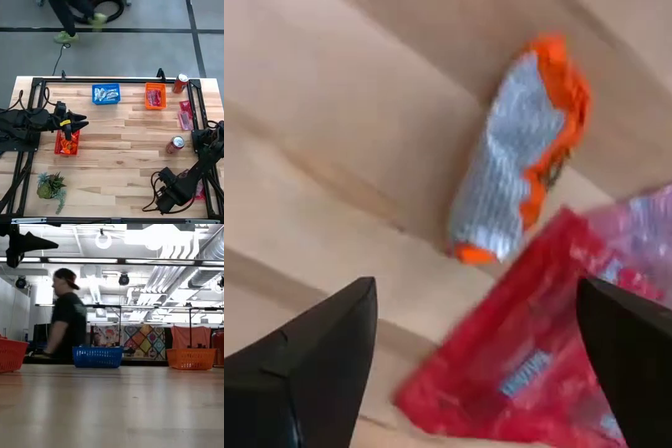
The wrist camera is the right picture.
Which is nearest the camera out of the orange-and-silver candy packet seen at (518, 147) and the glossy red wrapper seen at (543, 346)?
The orange-and-silver candy packet is the nearer one.
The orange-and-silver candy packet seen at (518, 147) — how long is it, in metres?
Looks like 0.076 m.
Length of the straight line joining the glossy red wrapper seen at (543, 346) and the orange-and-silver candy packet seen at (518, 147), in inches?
I'd say 3.3 in.
